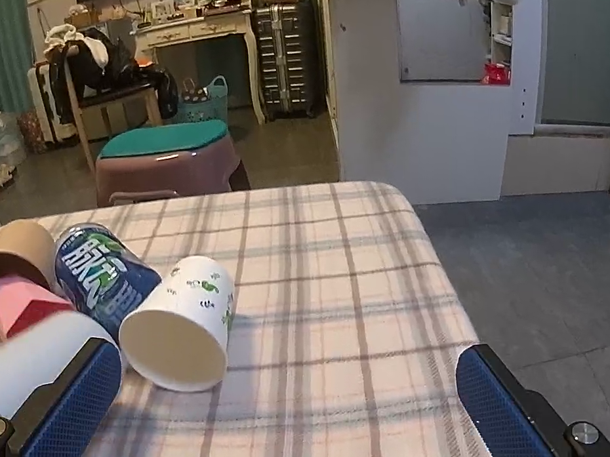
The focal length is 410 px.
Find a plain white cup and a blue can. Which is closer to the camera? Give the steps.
Plain white cup: pixel (176, 337), depth ≈ 23.5 cm
Blue can: pixel (102, 278), depth ≈ 26.6 cm
Comparison: 23.5 < 26.6
Closer: plain white cup
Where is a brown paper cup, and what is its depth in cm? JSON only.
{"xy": [22, 249], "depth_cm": 29.9}
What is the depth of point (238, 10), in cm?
210.4
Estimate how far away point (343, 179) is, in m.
1.408
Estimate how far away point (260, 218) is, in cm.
44.4
